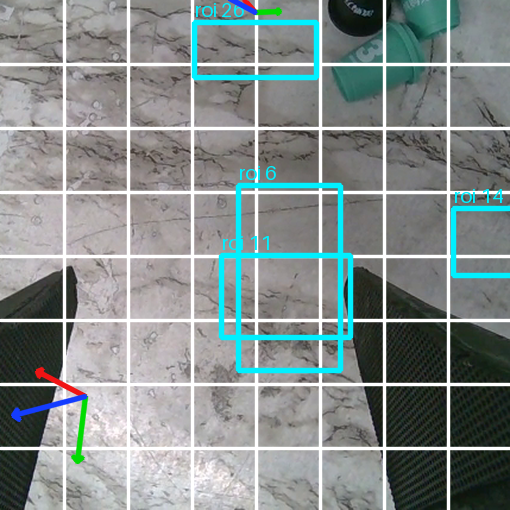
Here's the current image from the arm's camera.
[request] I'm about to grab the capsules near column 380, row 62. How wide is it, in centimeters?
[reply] About 2.8 centimeters
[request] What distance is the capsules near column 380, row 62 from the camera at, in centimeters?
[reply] About 24.7 centimeters
